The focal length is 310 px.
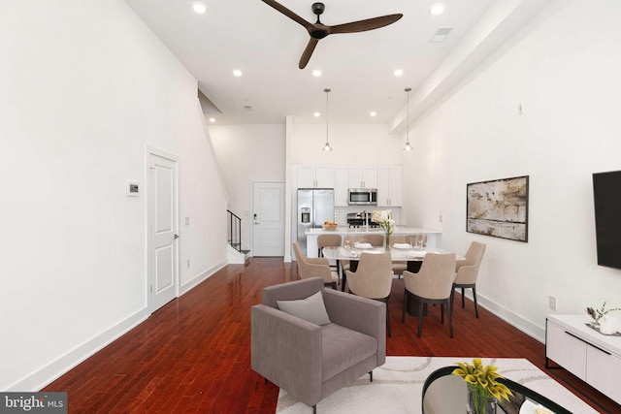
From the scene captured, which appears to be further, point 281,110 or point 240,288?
point 281,110

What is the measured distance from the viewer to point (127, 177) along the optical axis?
3596mm

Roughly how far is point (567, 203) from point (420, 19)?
2.66 metres

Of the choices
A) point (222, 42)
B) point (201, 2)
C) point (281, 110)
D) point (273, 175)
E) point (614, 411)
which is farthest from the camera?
point (273, 175)

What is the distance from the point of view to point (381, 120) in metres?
8.25

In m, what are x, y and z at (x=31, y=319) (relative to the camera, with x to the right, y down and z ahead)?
(-2.13, 0.86, 2.36)

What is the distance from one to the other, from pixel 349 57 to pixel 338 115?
119 inches

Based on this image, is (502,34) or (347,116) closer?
(502,34)

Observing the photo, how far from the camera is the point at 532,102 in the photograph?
3.39 m

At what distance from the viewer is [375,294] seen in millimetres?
3447

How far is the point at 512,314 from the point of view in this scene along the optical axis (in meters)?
3.70

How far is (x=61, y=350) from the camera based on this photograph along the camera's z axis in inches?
104

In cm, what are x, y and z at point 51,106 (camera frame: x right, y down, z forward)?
(-215, -84, 256)

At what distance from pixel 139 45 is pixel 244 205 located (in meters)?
5.24

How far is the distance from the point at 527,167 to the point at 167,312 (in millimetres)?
4818

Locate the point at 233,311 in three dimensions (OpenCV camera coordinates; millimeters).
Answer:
(-1052, 1429, 4211)

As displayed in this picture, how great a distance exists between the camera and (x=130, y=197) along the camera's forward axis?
12.0 feet

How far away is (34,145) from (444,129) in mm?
5634

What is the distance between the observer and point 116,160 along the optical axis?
3402 millimetres

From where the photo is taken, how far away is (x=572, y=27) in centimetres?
287

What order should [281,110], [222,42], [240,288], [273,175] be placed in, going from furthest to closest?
[273,175], [281,110], [240,288], [222,42]

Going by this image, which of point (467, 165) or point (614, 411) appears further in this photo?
point (467, 165)

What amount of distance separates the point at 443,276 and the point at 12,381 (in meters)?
3.79
